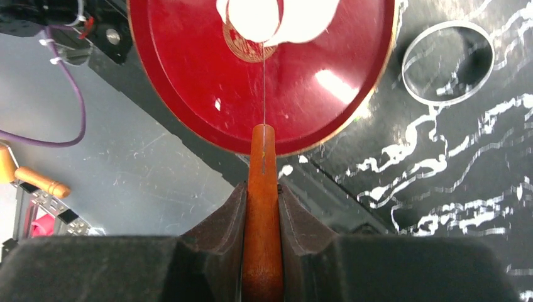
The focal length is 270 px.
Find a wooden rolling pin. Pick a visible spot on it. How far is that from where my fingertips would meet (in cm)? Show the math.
Where the fingertips would meet: pixel (252, 186), depth ≈ 14.9 cm
Wooden rolling pin: pixel (52, 187), depth ≈ 56.6 cm
Ahead = object depth − fingertip depth = 56.6 − 14.9 = 41.7 cm
Right of the fingertips ≈ -44.3 cm
Down from the fingertips ≈ 5.3 cm
Total distance = √(ahead² + right² + down²) = √(41.7² + (-44.3)² + 5.3²) = 61.1 cm
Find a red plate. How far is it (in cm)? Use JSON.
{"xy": [202, 62], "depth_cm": 34.8}
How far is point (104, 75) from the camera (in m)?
0.416
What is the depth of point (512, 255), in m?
0.326
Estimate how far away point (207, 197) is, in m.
0.456
